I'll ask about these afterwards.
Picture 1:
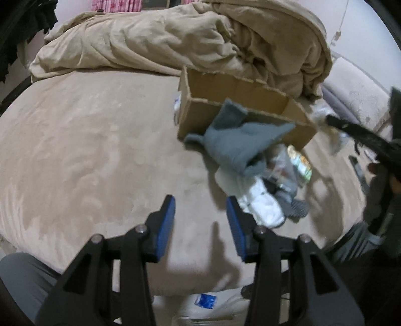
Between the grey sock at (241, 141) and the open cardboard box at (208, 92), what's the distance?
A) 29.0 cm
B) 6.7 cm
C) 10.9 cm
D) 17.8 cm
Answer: D)
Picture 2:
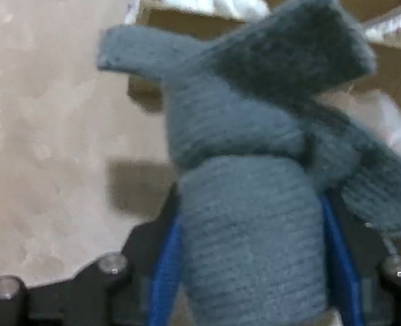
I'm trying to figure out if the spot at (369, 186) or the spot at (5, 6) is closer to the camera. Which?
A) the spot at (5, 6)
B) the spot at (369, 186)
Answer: B)
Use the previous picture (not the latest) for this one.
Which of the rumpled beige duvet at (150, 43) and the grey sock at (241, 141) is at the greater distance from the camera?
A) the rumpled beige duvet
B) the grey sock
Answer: A)
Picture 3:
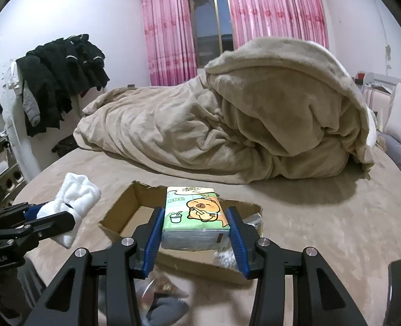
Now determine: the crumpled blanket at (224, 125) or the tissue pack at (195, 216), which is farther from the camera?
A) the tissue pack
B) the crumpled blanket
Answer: B)
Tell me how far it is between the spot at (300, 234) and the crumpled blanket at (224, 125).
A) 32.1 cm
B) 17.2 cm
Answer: A)
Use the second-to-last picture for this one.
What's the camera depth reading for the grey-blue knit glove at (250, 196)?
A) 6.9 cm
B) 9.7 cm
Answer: B)
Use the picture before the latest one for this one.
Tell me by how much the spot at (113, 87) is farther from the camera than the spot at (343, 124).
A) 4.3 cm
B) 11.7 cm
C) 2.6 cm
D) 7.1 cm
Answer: B)
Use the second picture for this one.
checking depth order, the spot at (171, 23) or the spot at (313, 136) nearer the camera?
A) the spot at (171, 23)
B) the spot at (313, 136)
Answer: B)
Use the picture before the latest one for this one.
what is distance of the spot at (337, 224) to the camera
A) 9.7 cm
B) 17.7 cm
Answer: A)
